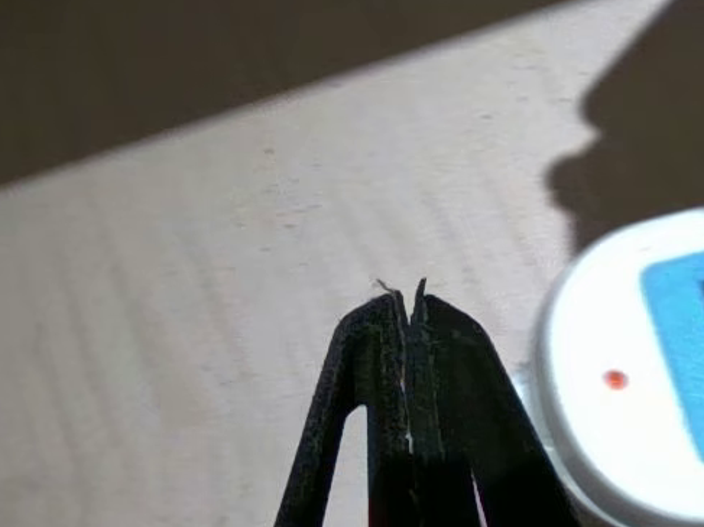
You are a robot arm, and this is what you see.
Question: Estimate the distance between the camera and the spot at (324, 224).
Answer: 232mm

Question: Is the spot at (654, 198) nearer the camera than the spot at (55, 5), or is it the reverse?
Answer: the spot at (654, 198)

Question: Distance of the spot at (330, 111) from the lens?
Answer: 244mm

Question: Looking at this photo, what's the depth of the spot at (483, 44)?
Answer: 244mm

Question: Where along the depth axis is the spot at (473, 296), counting from the camera?
Answer: 219mm

Question: Along the viewing direction, how far away is the spot at (554, 210)?
Answer: 224mm

